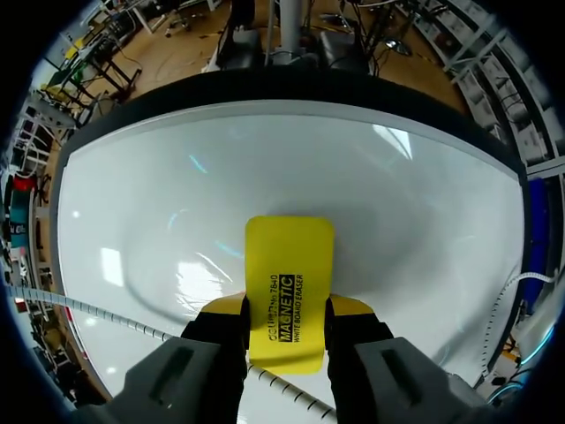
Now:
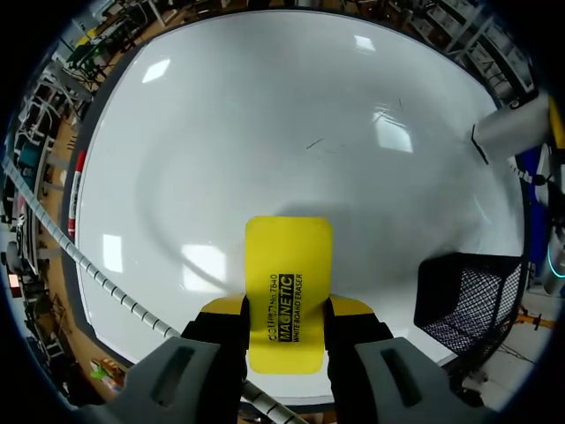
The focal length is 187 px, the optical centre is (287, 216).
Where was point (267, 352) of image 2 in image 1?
moved
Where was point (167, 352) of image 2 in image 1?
on the gripper
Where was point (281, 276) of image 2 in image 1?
moved
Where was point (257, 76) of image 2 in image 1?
hidden
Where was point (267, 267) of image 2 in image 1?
moved
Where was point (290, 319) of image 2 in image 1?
moved
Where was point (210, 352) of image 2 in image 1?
on the gripper
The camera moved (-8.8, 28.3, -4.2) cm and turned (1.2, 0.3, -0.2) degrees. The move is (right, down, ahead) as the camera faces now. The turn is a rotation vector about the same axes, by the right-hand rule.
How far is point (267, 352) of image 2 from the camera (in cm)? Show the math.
In image 1: it moved, so can't triangulate
Estimated depth ≈ 8.8 cm
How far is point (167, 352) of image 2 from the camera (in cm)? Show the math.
In image 1: it moves with the camera, so can't triangulate
Estimated depth ≈ 4.1 cm
